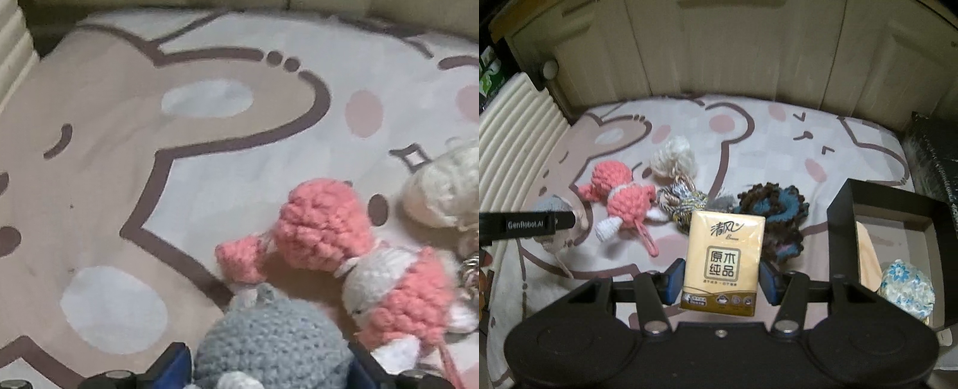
Q1. Length of the straight line joining the grey crocheted toy located at (265, 381) and the cartoon-print sheet located at (114, 172)?
a. 0.220 metres
b. 0.442 metres
A1. a. 0.220 metres

Q2. Length of the straight line joining the spot at pixel (345, 362) and the spot at pixel (370, 196)?
a. 0.181 metres
b. 0.275 metres
c. 0.119 metres
d. 0.419 metres
A2. a. 0.181 metres

Q3. Length of the straight line joining the spot at pixel (288, 175) and the spot at pixel (238, 230)?
a. 0.083 metres
b. 0.133 metres
c. 0.213 metres
d. 0.052 metres
A3. d. 0.052 metres

Q4. Length of the straight line joining the spot at pixel (153, 174) and the spot at pixel (228, 132)?
a. 0.035 metres
b. 0.176 metres
c. 0.060 metres
d. 0.102 metres
A4. c. 0.060 metres

Q5. Estimate the camera's range to the cartoon-print sheet located at (114, 172).
a. 0.308 metres
b. 0.567 metres
A5. a. 0.308 metres

Q6. The spot at pixel (238, 230) or the grey crocheted toy located at (265, 381), farther from camera?
a. the spot at pixel (238, 230)
b. the grey crocheted toy located at (265, 381)
A6. a. the spot at pixel (238, 230)

Q7. Which one is less deep in the scene, the spot at pixel (207, 130) or the spot at pixel (345, 362)?
a. the spot at pixel (345, 362)
b. the spot at pixel (207, 130)
A7. a. the spot at pixel (345, 362)

